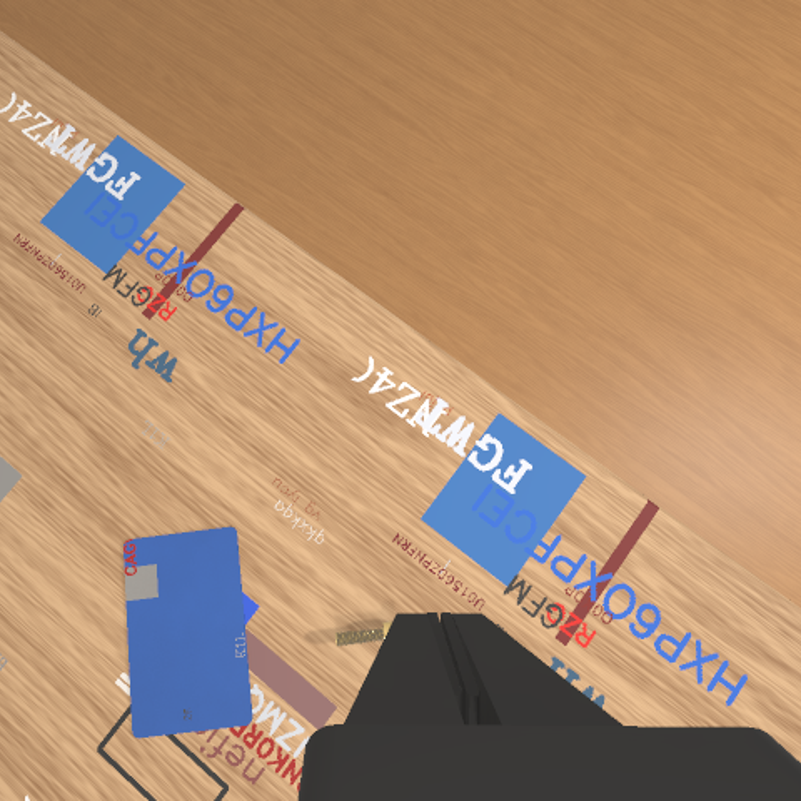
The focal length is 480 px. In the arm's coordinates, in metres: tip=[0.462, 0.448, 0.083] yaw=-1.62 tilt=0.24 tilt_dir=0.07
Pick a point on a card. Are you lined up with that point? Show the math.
Card: at (186, 633)
Where the gripper would land: (403, 549)
Error right in the picture ≈ -0.099 m
Error up in the picture ≈ -0.038 m
Picture right, in the arm's axes = (cos(yaw), sin(yaw)) = (cos(-1.62), sin(-1.62)) = (-0.049, -0.999)
Picture up, in the arm's axes = (-sin(yaw), cos(yaw)) = (0.999, -0.049)
Move = error right · picture right + error up · picture up = -0.099 · (-0.049, -0.999) + (-0.038) · (0.999, -0.049) = (-0.033, 0.101) m
Goal = tip + move = (0.462, 0.448) + (-0.033, 0.101) = (0.429, 0.549) m
Length of the move = √((-0.033)² + 0.101²) = 0.106 m
Lined up (within 0.02 m)? 0.106 ≥ 0.02, so no
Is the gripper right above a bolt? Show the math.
Bolt: at (361, 636)
Where the gripper would land: (403, 549)
Error right in the picture ≈ -0.019 m
Error up in the picture ≈ -0.036 m
Picture right, in the arm's axes = (cos(yaw), sin(yaw)) = (cos(-1.62), sin(-1.62)) = (-0.049, -0.999)
Picture up, in the arm's axes = (-sin(yaw), cos(yaw)) = (0.999, -0.049)
Move = error right · picture right + error up · picture up = -0.019 · (-0.049, -0.999) + (-0.036) · (0.999, -0.049) = (-0.035, 0.021) m
Goal = tip + move = (0.462, 0.448) + (-0.035, 0.021) = (0.427, 0.469) m
Length of the move = √((-0.035)² + 0.021²) = 0.041 m
Lined up (within 0.02 m)? 0.041 ≥ 0.02, so no
